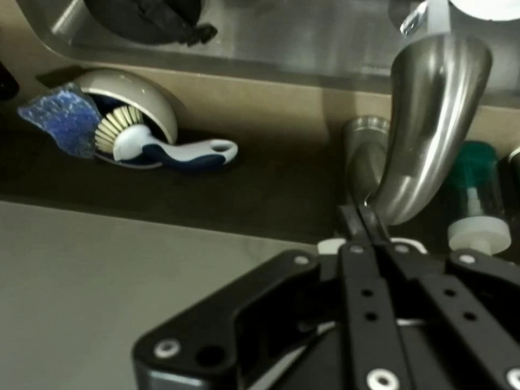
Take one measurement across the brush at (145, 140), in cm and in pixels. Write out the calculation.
Real size ≈ 13.8 cm
Edge pixels: (98, 124), (218, 166)
Apparent size = √((218 − 98)² + (166 − 124)²) = 127 px
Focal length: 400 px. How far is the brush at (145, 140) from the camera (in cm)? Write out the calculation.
Distance = focal length × real size ÷ apparent size = 400 × 13.8 ÷ 127 = 43.5 cm
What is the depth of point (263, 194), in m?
0.510
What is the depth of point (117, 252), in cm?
48.5
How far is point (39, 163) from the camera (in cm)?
53.0
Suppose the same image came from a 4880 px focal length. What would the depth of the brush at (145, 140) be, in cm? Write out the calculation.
Distance = focal length × real size ÷ apparent size = 4880 × 13.8 ÷ 127 = 530.3 cm
